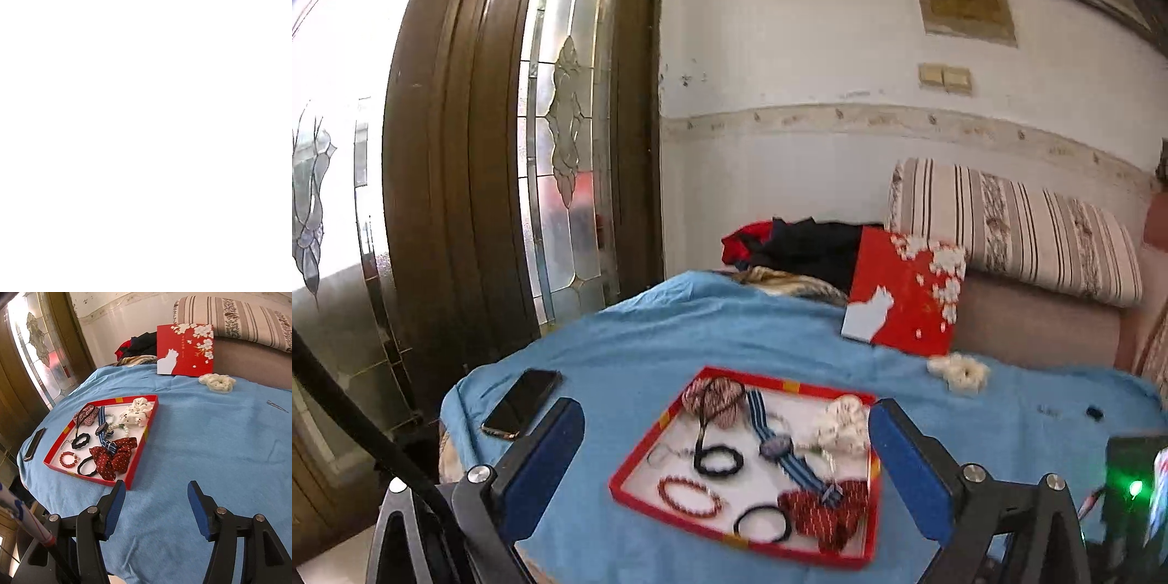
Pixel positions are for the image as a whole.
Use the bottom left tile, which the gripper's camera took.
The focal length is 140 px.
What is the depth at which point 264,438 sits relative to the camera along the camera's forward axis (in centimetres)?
22.5

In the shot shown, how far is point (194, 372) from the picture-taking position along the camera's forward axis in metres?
0.47

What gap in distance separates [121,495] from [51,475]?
12.04 inches

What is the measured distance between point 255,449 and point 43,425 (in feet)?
2.60

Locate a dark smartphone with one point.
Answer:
[34, 444]

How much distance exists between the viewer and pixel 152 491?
21.4 cm

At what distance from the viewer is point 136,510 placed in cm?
19.6

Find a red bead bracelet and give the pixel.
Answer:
(69, 459)

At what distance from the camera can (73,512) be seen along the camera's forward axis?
8.44 inches

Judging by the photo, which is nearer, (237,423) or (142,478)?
(142,478)

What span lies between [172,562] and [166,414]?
1.027 feet

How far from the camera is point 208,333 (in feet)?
1.21

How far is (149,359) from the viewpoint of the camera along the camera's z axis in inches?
25.20

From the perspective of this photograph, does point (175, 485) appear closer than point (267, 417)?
Yes

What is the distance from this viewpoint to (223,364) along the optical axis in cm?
46.7

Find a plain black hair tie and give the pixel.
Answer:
[88,469]

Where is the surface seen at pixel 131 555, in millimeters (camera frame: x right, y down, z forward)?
(-25, 169, 147)

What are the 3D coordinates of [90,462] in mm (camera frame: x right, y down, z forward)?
(-123, 53, 283)

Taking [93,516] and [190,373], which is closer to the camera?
[93,516]

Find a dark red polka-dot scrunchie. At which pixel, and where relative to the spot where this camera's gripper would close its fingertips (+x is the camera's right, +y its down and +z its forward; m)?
(113, 458), offset (-0.069, -0.009, 0.118)

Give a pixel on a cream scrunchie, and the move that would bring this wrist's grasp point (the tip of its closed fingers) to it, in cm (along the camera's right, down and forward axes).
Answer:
[217,381], offset (21.5, -22.9, 24.7)

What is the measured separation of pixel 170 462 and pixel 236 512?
149 millimetres

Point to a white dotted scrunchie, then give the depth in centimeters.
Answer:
(138, 412), 30.8 centimeters
